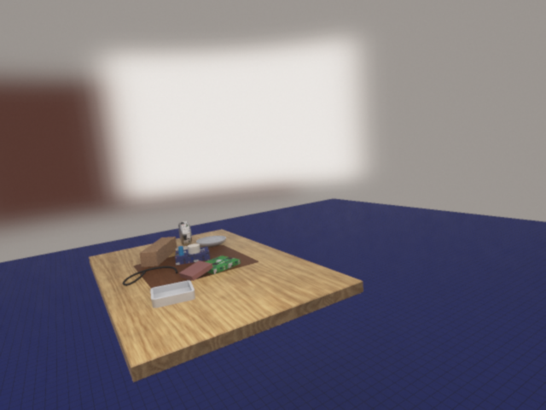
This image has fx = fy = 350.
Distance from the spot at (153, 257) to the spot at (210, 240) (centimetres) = 28.1
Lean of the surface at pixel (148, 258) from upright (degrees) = 0
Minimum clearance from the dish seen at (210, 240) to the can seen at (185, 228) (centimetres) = 2.4
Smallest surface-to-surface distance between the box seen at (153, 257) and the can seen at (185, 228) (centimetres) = 2.9
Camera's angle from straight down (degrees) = 81
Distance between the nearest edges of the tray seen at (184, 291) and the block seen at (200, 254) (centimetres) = 21.4
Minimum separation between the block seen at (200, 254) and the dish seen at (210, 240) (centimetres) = 5.8
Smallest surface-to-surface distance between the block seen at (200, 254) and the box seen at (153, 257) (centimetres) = 3.5
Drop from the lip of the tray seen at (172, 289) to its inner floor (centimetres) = 1.5
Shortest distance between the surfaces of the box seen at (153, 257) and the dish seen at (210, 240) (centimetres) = 6.9
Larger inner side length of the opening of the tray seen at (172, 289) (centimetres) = 8.5
